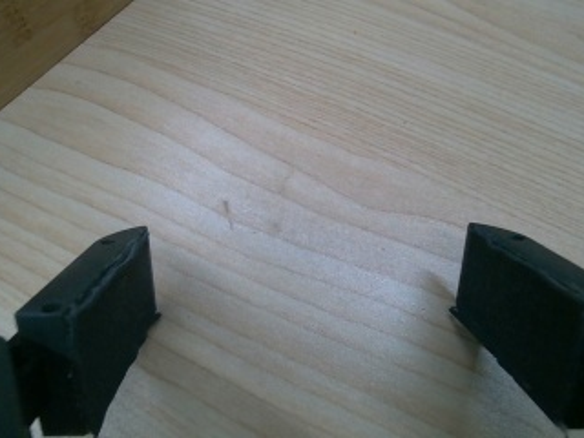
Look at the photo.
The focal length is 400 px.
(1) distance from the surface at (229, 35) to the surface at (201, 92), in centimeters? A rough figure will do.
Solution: roughly 3 cm
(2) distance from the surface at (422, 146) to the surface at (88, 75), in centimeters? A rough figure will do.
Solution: roughly 12 cm
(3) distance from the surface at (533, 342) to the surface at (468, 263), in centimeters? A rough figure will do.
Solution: roughly 2 cm
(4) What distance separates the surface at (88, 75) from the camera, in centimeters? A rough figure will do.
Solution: roughly 14 cm
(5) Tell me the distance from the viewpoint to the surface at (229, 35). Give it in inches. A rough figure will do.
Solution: roughly 6 in
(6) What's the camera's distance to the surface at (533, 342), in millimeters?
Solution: roughly 68 mm
